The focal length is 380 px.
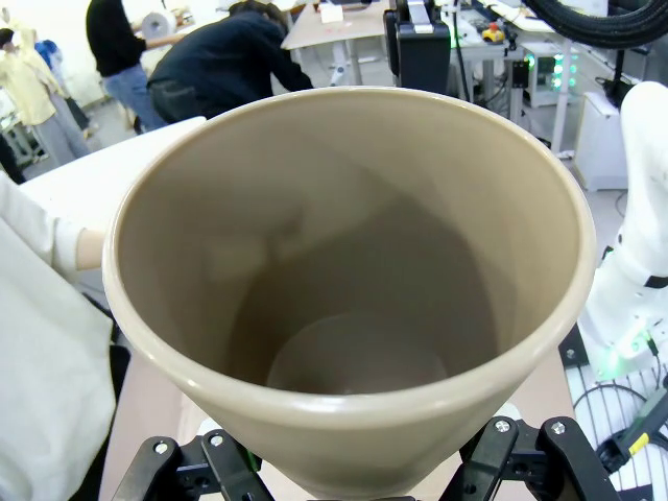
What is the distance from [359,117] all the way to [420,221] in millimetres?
36

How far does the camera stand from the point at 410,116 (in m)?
0.102

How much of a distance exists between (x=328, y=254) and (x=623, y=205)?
2266mm

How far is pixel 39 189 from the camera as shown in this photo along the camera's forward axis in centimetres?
109.8

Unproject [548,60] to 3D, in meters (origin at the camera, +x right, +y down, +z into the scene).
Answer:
(1.516, -1.392, 2.127)

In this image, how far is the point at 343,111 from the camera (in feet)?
0.346

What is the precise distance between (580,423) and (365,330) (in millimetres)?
539

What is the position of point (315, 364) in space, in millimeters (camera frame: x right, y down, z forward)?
(-7, 39, 133)

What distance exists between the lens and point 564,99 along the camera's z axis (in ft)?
5.510

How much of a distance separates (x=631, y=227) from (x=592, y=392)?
0.267 metres

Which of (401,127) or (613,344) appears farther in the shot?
(613,344)

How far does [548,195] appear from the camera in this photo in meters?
0.074

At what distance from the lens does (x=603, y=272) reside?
0.504 m

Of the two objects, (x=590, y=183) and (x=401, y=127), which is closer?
(x=401, y=127)

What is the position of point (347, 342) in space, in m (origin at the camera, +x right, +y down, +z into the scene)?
(0.005, 0.030, 0.132)

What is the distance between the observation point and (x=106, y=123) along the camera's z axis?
3708mm

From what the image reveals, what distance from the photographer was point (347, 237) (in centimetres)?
12.1

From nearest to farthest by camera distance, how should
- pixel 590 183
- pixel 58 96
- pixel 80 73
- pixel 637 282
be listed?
pixel 637 282 → pixel 590 183 → pixel 58 96 → pixel 80 73

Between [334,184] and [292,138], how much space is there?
20mm

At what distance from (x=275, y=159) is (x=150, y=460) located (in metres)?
0.092

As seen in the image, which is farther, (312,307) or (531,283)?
(312,307)

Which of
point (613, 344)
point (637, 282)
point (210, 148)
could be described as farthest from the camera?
point (613, 344)

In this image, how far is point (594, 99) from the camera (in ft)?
4.839
